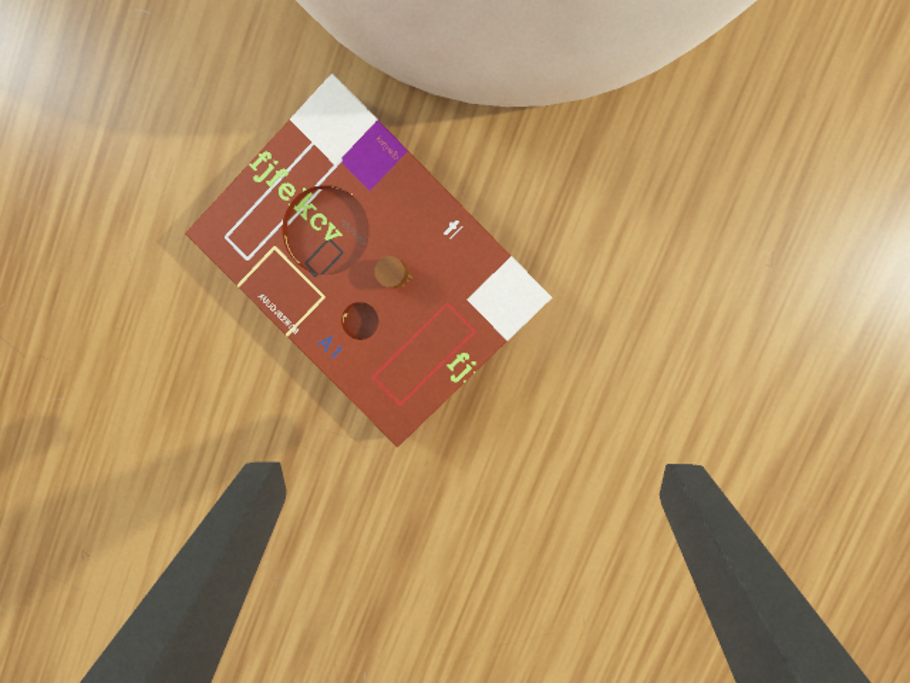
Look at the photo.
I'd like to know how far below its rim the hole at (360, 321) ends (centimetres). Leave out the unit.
0.7

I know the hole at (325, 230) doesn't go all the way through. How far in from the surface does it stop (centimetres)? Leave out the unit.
0.5

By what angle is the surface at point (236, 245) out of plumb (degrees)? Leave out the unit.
90

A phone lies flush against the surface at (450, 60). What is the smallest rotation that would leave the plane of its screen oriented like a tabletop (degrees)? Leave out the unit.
85

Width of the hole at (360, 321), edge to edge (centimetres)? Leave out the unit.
1.4

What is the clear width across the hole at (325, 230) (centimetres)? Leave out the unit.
3.2

